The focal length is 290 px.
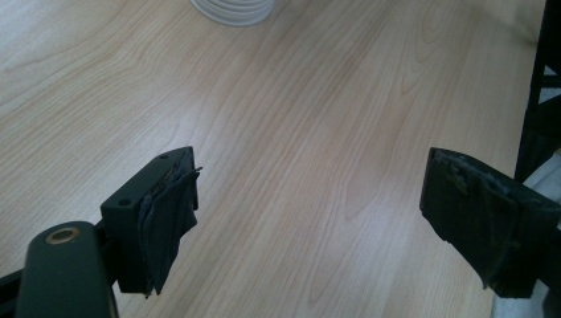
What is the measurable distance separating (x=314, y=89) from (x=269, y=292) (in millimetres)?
148

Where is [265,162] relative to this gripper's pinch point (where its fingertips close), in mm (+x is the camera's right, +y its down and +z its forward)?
(-20, 0, 83)

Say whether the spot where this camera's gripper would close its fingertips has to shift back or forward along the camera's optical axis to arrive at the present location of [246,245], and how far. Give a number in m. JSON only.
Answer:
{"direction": "forward", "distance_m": 0.062}

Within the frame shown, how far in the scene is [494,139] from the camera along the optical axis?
26.6cm

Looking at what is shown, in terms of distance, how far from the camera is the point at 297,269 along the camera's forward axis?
0.581 feet

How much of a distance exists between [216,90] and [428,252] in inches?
7.51

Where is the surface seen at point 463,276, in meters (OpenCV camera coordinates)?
(0.134, 0.086, 0.208)

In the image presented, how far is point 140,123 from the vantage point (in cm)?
17.9

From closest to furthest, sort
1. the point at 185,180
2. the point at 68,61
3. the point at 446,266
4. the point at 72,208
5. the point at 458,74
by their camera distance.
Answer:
the point at 185,180
the point at 72,208
the point at 68,61
the point at 446,266
the point at 458,74

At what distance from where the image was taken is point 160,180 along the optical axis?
68 mm

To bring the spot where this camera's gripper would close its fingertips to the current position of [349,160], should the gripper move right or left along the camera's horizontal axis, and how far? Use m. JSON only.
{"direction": "right", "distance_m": 0.042}

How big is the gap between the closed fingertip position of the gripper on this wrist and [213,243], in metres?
0.089

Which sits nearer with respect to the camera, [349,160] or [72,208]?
[72,208]

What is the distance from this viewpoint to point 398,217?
0.209 m

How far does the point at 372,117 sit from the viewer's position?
23.3cm

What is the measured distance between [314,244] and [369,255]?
41 millimetres

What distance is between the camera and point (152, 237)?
0.061 meters

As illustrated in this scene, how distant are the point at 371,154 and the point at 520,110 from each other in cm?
19.5

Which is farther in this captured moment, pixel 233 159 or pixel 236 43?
pixel 236 43

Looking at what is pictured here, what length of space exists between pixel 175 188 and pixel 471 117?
0.286 metres

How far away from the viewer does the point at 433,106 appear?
257 mm

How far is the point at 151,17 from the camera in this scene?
20.6cm

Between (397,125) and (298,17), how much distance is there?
12.4 centimetres

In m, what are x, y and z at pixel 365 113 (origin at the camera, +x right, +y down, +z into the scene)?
(0.069, -0.037, 0.232)

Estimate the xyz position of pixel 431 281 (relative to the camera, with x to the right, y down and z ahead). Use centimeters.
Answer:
(10.6, 8.6, 20.0)

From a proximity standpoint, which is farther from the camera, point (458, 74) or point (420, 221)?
point (458, 74)

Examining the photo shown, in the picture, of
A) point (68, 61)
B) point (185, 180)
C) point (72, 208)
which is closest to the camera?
point (185, 180)
